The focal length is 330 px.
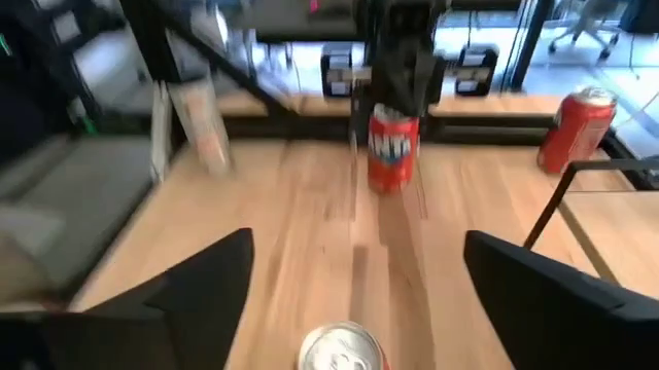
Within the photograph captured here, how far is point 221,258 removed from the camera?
81 millimetres

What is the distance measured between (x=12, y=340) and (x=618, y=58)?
3.14m

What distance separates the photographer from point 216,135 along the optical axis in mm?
494

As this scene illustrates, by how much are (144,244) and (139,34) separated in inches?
12.00

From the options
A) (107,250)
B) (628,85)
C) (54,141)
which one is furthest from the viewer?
(628,85)

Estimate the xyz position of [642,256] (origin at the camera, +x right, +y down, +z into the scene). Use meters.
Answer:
(0.216, 0.051, 0.233)

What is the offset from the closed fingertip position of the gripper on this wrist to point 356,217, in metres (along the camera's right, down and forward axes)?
(0.020, 0.027, 0.357)

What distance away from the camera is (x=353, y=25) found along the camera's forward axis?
34.64 inches

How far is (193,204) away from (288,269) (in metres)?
0.20

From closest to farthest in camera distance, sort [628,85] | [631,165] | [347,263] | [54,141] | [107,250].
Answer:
[631,165] → [347,263] → [107,250] → [54,141] → [628,85]

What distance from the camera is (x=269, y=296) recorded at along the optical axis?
1.254 feet

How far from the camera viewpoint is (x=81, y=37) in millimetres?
671

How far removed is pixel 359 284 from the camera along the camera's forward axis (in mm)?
390

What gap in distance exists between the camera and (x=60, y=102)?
60.9cm

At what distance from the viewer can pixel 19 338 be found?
0.115 feet

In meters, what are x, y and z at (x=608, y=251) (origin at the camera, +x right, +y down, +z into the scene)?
(0.196, 0.048, 0.237)

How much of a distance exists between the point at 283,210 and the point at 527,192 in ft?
1.17

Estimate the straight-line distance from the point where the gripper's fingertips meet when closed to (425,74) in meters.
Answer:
0.26

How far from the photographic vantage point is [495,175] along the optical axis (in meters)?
0.52

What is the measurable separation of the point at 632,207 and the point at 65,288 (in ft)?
1.94

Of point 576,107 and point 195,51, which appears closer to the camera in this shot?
point 576,107

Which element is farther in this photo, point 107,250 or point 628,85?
point 628,85

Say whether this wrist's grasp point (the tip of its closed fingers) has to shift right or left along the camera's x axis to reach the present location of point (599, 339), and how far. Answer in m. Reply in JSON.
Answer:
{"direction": "right", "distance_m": 0.037}

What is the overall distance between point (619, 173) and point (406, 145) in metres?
0.35

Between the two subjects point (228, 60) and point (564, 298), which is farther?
point (228, 60)

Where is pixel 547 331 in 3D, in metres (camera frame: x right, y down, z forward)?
(0.046, 0.032, 0.072)

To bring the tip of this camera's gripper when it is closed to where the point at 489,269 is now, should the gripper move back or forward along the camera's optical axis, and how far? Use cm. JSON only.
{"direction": "back", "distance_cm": 1.7}
